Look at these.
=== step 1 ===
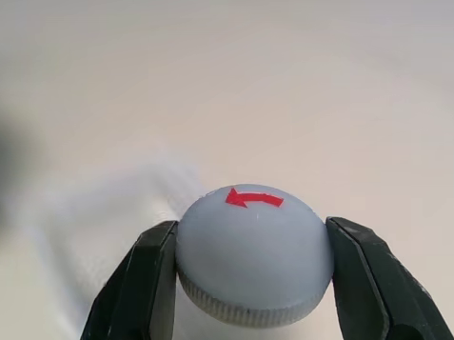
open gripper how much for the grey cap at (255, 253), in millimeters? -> 49 mm
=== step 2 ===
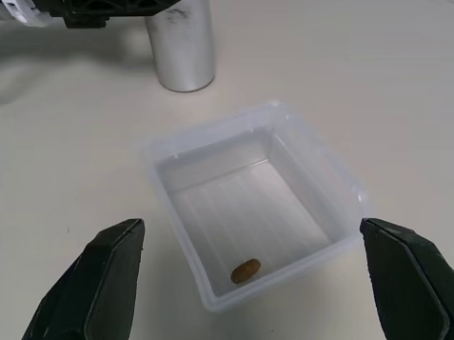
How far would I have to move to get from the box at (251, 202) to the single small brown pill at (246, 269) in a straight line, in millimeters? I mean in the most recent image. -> 59 mm
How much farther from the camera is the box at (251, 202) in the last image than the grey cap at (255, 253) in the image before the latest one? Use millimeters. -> 150 mm
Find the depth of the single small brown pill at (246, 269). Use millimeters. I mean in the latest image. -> 222 mm
